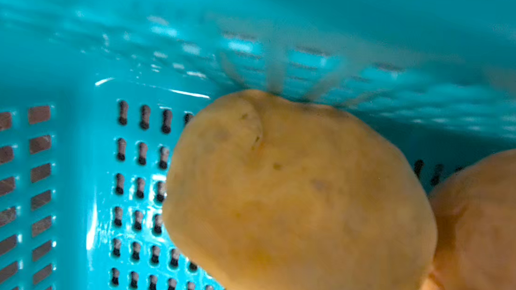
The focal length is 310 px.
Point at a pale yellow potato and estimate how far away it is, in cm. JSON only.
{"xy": [297, 209], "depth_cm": 8.2}
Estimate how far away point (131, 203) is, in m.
0.138
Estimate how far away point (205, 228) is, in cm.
8.6
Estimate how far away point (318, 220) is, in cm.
8.2
